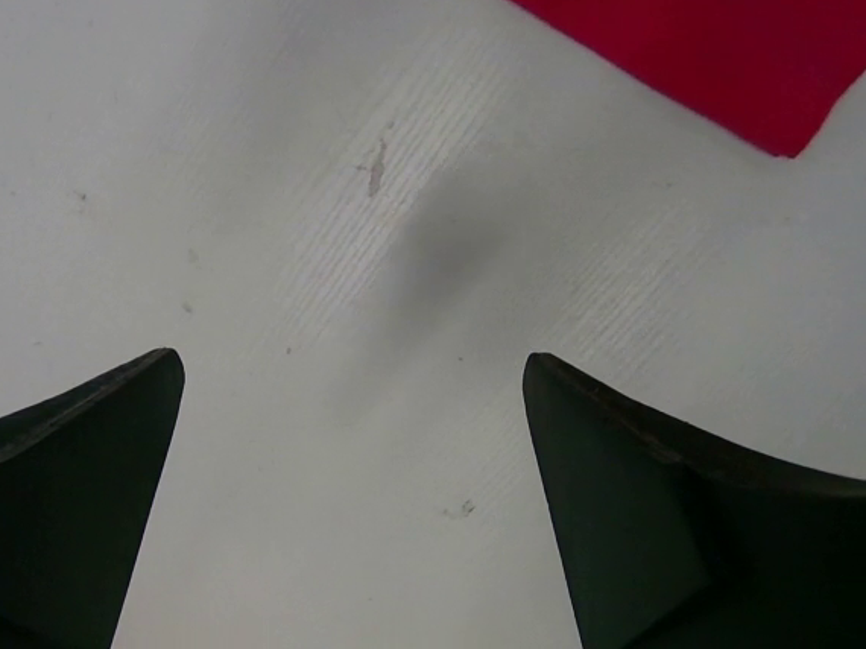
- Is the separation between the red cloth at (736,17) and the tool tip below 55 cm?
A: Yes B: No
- A: Yes
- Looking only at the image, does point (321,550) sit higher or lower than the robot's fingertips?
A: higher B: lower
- B: lower
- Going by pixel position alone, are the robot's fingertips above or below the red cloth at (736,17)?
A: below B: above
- A: below
